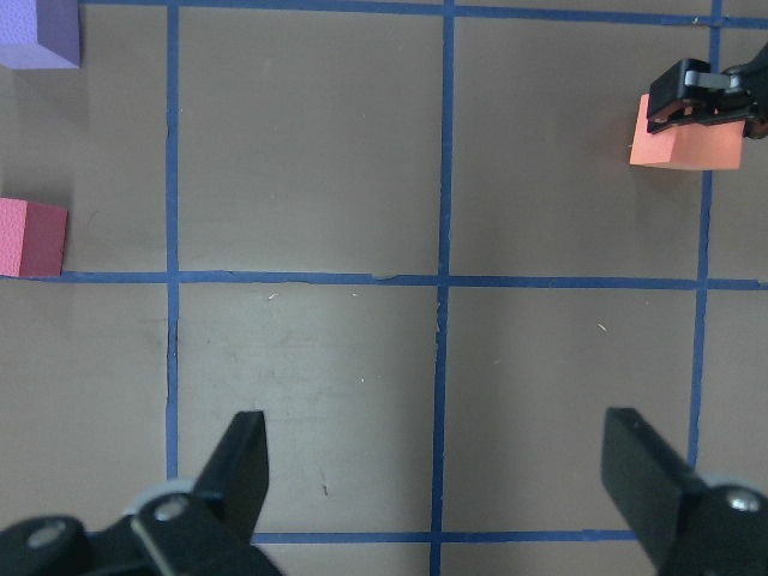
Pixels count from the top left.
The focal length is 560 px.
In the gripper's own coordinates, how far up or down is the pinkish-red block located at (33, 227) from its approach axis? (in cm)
up by 2.5 cm
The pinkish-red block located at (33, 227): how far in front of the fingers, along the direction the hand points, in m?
0.288 m
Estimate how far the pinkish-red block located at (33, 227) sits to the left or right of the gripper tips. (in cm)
left by 30.4 cm
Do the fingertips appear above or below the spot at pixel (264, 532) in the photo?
above
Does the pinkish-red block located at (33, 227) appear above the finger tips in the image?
yes
